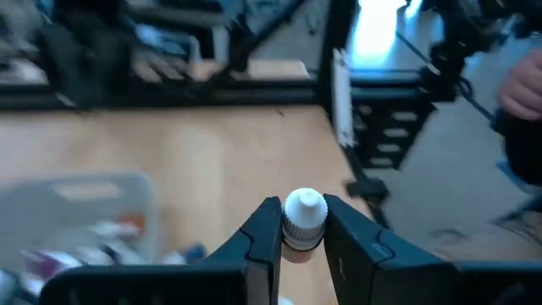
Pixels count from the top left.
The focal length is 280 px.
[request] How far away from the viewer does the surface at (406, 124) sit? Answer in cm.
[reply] 56.1 cm
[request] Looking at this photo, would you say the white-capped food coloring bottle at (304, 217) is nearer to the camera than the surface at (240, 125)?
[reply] Yes
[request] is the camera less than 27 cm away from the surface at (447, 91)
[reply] No
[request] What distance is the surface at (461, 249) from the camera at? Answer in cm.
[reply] 56.6 cm
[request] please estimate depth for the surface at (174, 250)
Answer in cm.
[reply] 29.3 cm
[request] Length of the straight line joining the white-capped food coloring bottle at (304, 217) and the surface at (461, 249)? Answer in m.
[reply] 0.638 m
